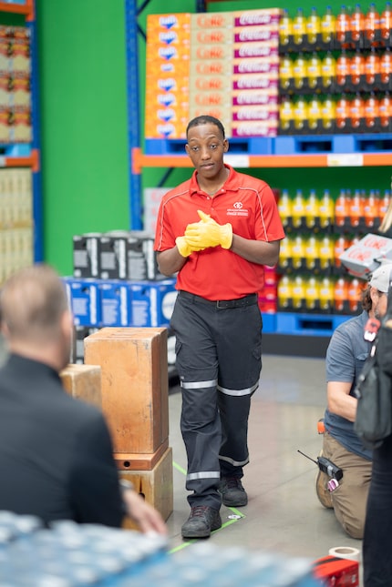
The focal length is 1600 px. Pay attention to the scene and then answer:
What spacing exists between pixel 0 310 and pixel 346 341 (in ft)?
11.7

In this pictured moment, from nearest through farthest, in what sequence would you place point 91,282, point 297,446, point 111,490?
point 111,490
point 297,446
point 91,282

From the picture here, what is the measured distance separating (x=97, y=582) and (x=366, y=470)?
4884 millimetres

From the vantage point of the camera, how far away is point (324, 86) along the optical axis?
45.0ft

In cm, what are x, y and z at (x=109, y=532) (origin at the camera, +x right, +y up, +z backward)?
(-19, -52, -345)

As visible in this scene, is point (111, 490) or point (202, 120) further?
point (202, 120)

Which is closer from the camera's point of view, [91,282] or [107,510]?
[107,510]

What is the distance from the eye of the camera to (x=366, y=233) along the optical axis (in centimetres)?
1386

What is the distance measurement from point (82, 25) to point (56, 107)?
0.98 metres

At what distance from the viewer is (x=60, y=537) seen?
11.2 ft

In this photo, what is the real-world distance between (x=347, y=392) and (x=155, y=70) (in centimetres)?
765

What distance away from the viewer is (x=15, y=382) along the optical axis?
4053 mm

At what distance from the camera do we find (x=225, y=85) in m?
14.3

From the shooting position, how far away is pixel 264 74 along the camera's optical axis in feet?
46.1

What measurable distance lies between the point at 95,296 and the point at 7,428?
9.32 metres

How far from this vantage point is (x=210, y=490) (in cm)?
791

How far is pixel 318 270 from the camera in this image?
14.1 metres

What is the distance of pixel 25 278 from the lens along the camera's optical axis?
4104mm

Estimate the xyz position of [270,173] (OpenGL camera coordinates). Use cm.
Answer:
(72, 117, -1555)

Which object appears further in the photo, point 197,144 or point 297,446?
point 297,446

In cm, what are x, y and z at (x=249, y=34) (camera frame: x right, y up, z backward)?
(47, 228, -1408)

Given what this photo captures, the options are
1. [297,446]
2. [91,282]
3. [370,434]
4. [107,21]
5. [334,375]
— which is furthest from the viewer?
[107,21]

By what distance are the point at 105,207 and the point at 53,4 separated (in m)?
2.32
